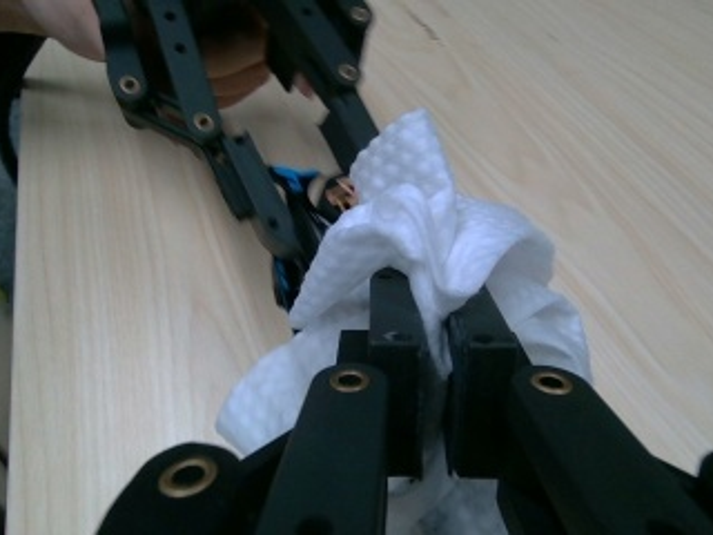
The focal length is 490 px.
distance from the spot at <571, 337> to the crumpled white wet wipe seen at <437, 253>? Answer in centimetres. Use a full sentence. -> The real-world distance between the spot at <571, 337> and the crumpled white wet wipe seen at <437, 253> is approximately 3.8 cm.
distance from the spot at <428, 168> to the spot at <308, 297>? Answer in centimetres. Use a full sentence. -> The real-world distance between the spot at <428, 168> and the spot at <308, 297> is approximately 3.8 cm.
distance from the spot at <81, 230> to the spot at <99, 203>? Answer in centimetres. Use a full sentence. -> The real-world distance between the spot at <81, 230> and the spot at <99, 203> is approximately 1.8 cm.
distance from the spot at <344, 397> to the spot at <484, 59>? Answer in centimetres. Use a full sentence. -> The real-world distance between the spot at <344, 397> and the spot at <484, 59> is approximately 31.3 cm.
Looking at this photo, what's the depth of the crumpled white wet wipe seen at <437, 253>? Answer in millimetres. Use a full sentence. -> In this image, the depth of the crumpled white wet wipe seen at <437, 253> is roughly 94 mm.
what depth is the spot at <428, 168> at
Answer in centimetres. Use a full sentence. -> The distance from the camera to the spot at <428, 168> is 10.3 cm.
